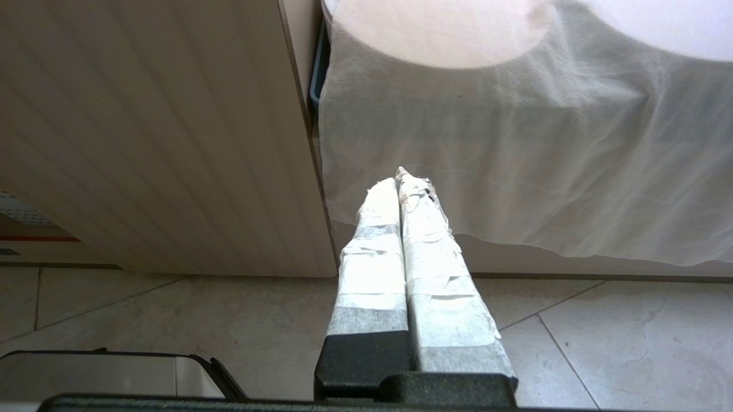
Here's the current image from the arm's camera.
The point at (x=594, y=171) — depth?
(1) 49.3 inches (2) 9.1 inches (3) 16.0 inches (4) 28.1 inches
3
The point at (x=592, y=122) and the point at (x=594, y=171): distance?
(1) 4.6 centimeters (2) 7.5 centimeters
2
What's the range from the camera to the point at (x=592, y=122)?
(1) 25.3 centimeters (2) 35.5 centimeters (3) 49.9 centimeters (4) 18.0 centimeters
2
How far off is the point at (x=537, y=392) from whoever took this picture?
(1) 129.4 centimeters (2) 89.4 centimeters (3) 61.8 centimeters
3
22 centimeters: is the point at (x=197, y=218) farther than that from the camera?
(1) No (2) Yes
2
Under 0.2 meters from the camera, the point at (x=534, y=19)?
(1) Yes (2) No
2
